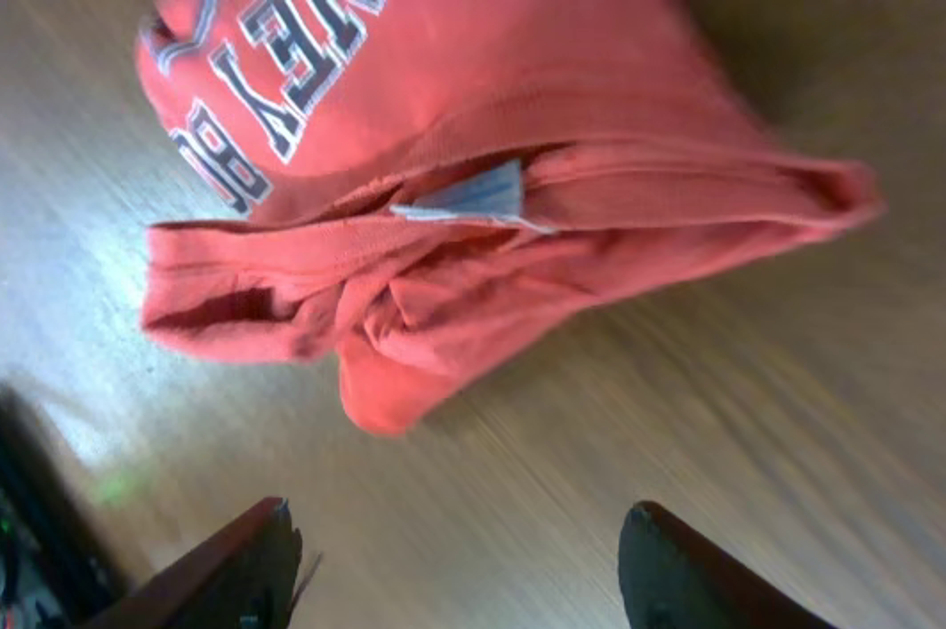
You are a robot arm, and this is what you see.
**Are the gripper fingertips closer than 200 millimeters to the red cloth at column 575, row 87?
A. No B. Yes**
B

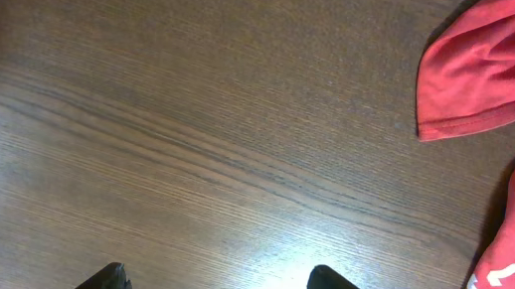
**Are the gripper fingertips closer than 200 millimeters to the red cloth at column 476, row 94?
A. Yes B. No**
B

